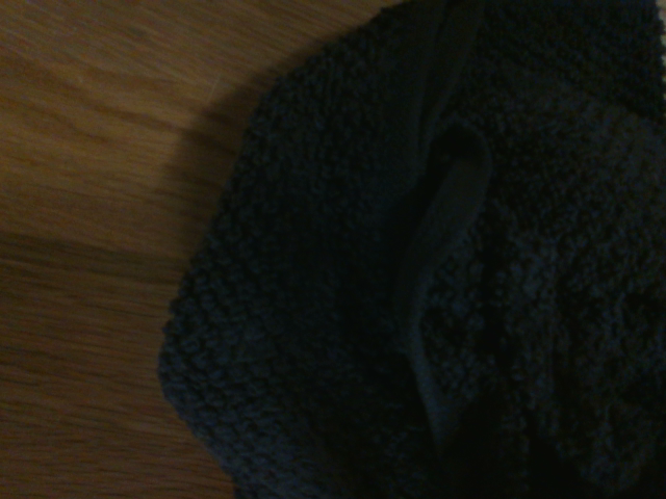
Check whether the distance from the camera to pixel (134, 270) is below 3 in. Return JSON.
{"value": false}
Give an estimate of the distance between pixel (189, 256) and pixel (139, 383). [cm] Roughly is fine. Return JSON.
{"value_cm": 3}
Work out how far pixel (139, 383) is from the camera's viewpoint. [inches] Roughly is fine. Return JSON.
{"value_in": 6}
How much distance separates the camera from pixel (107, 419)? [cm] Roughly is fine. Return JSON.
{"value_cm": 16}
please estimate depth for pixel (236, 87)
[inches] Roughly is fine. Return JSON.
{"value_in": 7}
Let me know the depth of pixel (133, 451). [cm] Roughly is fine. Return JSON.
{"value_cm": 16}
